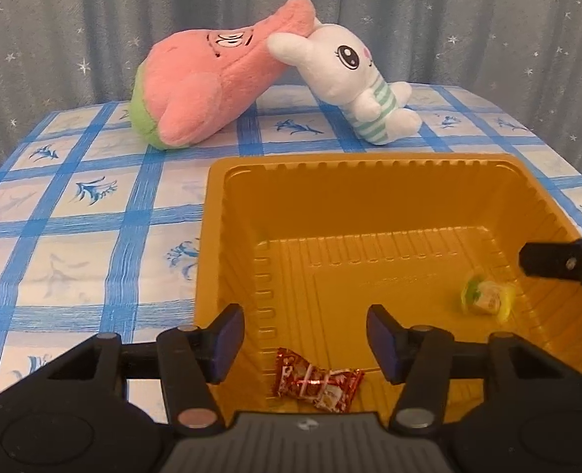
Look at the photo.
The depth of the spot at (x=182, y=11) is 0.54 metres.
The extra depth of the spot at (x=125, y=58) over the spot at (x=238, y=431) is 0.48 metres.
Measured from the camera, the farther of the spot at (x=232, y=226) and the spot at (x=91, y=56) is the spot at (x=91, y=56).
The camera depth at the spot at (x=115, y=82) is 0.56 metres.
Taking depth into account, the spot at (x=125, y=58) and the spot at (x=238, y=431) are 0.65 metres apart.
The spot at (x=180, y=312) has a depth from the camera of 0.25 metres.
